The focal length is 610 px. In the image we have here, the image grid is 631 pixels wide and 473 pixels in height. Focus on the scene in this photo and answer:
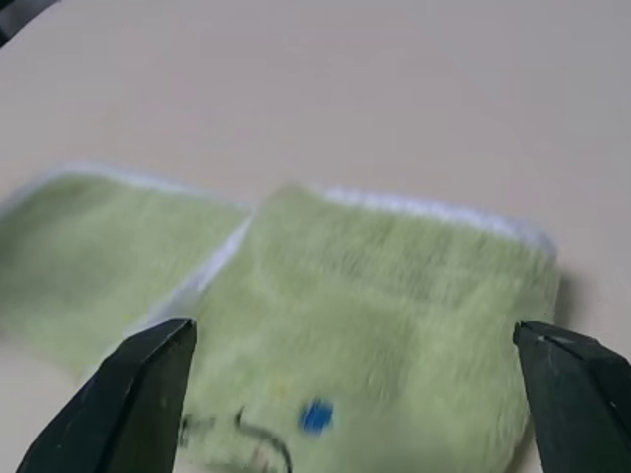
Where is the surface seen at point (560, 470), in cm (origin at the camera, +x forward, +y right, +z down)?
(10.0, 4.1, 3.9)

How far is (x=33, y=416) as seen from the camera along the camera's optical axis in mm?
273

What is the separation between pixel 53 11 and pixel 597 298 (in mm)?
743

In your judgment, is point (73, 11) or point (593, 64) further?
point (73, 11)

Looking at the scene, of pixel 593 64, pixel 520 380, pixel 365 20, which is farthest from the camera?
pixel 365 20

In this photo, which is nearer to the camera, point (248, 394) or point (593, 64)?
point (248, 394)

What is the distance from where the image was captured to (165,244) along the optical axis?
1.075 feet

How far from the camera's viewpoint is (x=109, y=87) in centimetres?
51.1

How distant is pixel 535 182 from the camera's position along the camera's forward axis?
0.272 metres

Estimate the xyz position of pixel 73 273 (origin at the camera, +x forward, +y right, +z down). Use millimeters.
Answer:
(337, -135, 21)

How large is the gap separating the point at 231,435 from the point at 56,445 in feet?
0.412

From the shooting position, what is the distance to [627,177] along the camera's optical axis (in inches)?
10.11

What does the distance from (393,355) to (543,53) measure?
0.213 meters

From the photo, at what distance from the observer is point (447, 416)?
0.188 m

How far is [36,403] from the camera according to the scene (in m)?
0.278

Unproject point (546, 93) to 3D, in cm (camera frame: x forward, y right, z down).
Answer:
(31.2, 11.3, -6.9)

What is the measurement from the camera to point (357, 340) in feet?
0.686

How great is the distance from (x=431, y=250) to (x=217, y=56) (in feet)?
1.053

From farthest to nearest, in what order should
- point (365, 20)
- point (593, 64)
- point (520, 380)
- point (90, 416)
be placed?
1. point (365, 20)
2. point (593, 64)
3. point (520, 380)
4. point (90, 416)

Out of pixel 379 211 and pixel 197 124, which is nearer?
pixel 379 211

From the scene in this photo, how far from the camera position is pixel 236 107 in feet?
1.344

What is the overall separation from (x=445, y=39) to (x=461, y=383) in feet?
0.826

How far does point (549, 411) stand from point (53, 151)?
440mm
